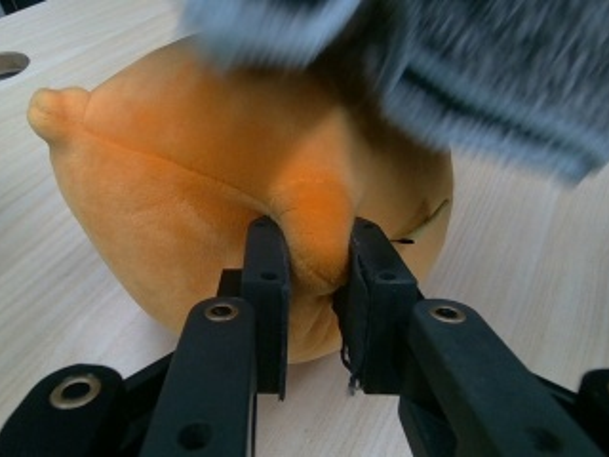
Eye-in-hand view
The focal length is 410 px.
From the camera's viewpoint, the farther of the spot at (x=480, y=408) and the spot at (x=217, y=240) is the spot at (x=217, y=240).
From where the picture was taken, the spot at (x=276, y=198) is about 10 cm away.
The spot at (x=507, y=79) lies at roughly 10 cm from the camera.
A string stretched from the spot at (x=73, y=233) to the spot at (x=261, y=355) would measure 18 cm.
Of the spot at (x=73, y=233) and the spot at (x=280, y=178), the lower depth value goes to the spot at (x=280, y=178).
The spot at (x=261, y=355) lies at roughly 8 cm from the camera.
